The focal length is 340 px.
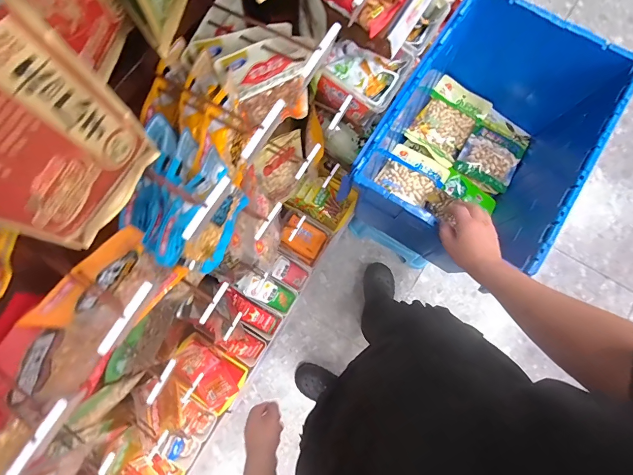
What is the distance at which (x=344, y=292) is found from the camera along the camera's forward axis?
1392 millimetres

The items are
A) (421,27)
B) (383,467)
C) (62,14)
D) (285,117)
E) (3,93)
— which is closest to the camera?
(3,93)

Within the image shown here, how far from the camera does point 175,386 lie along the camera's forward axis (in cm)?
103.2

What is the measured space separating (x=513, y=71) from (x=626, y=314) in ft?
3.556

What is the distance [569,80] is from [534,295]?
2.187ft

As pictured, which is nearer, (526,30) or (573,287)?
(526,30)

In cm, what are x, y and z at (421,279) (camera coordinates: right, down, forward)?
(42.2, 17.2, 140.0)

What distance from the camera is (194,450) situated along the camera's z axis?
1046mm

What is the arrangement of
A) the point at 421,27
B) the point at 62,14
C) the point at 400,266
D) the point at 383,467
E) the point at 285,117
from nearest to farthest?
1. the point at 62,14
2. the point at 383,467
3. the point at 285,117
4. the point at 421,27
5. the point at 400,266

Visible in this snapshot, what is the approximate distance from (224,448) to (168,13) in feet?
4.521

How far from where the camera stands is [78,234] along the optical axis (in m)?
0.307

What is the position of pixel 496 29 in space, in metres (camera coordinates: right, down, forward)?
(0.449, -0.519, 0.893)

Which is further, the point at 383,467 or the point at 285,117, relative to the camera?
the point at 285,117

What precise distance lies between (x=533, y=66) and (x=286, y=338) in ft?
3.781

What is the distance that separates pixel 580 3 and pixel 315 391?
6.575 ft

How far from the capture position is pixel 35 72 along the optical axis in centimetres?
21.4

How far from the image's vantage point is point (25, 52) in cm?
20.5

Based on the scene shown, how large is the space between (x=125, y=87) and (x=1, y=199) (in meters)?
0.257

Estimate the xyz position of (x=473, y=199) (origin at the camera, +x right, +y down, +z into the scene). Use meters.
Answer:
(0.441, -0.106, 0.990)

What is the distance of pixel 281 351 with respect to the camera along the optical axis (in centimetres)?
132.3

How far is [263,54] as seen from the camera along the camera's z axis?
19.24 inches

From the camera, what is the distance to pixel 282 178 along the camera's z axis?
0.819 m

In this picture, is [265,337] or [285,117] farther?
[265,337]
